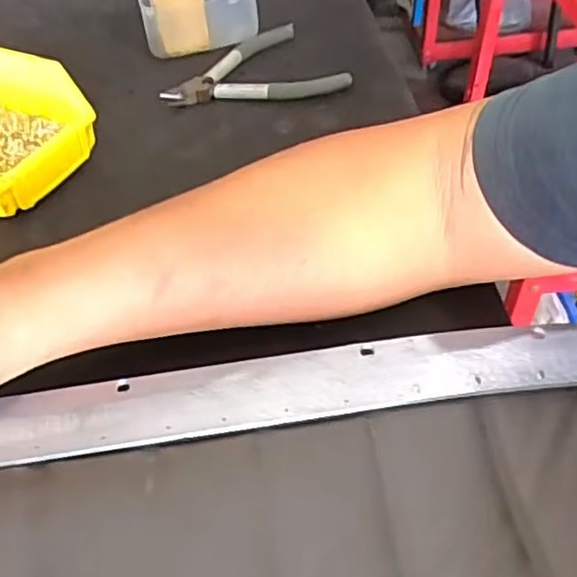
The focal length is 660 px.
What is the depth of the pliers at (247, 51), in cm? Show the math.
Opposite edges: (160, 95), (353, 82)
True size parallel to the image plane ~ 16.0 cm
Size in the image = sqrt((353 - 160)**2 + (95 - 82)**2) = 193 px
Depth = focal length * true size / size in the image = 660 * 16.0 / 193 = 54.7 cm
